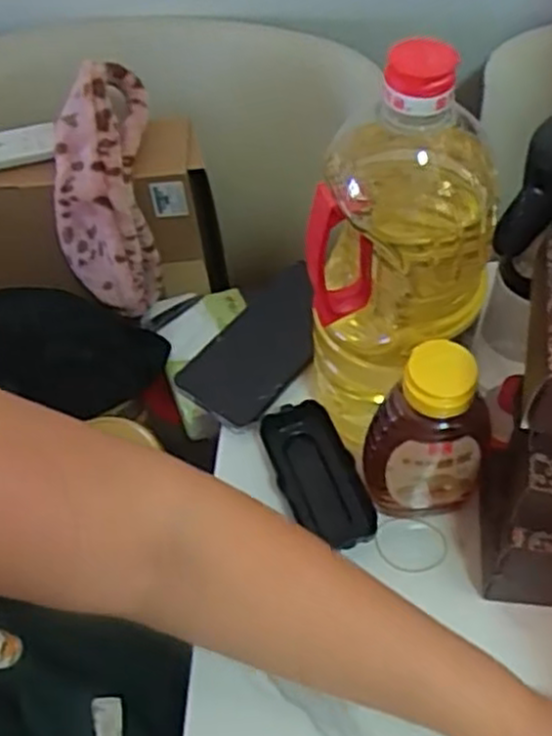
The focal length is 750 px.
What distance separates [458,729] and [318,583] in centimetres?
10.6

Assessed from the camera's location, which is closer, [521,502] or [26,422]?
[26,422]

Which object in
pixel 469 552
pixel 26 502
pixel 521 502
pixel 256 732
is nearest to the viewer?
pixel 26 502

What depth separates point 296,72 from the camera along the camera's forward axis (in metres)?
0.75

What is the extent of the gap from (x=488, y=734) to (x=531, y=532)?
0.346 ft

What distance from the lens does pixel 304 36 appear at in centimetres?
69.7

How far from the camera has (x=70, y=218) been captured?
0.65 m

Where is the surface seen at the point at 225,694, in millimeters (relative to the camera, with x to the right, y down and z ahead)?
(-31, 198, 468)

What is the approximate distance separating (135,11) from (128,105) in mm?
122

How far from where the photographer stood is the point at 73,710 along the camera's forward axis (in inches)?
18.02

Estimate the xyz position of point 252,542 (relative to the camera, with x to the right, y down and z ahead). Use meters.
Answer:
(-0.012, 0.090, 0.394)

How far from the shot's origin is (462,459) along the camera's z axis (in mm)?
454

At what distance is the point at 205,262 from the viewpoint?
74.8 cm

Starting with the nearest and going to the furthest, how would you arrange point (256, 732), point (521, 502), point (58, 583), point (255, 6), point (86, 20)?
point (58, 583)
point (521, 502)
point (256, 732)
point (255, 6)
point (86, 20)

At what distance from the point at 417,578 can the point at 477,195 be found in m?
0.25

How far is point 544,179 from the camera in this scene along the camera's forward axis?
0.38 m

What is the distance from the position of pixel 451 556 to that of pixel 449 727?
0.406ft

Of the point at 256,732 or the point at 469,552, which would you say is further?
the point at 469,552

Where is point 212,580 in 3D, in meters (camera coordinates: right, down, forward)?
(-0.032, 0.107, 0.385)

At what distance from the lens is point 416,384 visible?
1.359 ft

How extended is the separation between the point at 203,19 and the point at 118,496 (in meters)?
0.54

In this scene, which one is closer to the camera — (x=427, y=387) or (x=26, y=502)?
(x=26, y=502)

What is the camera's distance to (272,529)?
402mm
